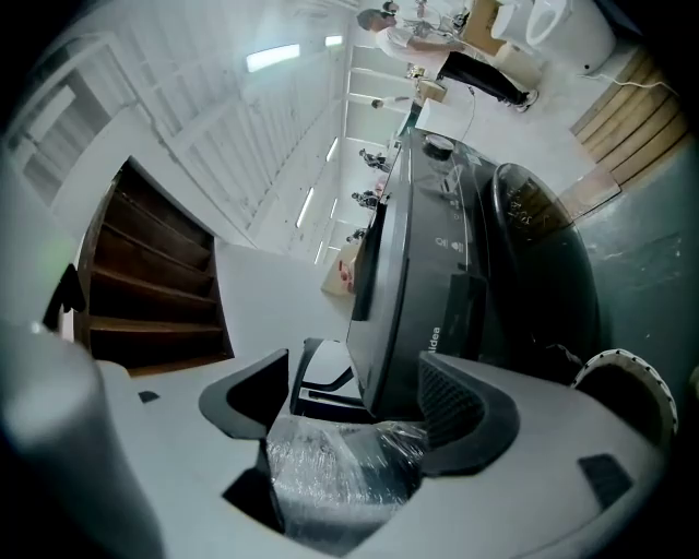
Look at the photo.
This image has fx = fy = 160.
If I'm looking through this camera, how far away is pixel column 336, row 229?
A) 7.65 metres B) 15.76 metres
A
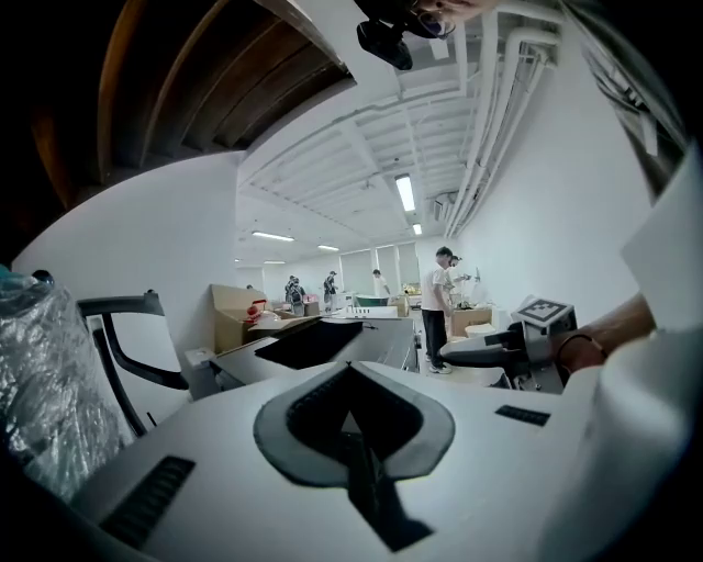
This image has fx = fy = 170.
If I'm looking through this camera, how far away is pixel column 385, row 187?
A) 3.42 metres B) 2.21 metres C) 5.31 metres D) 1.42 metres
B
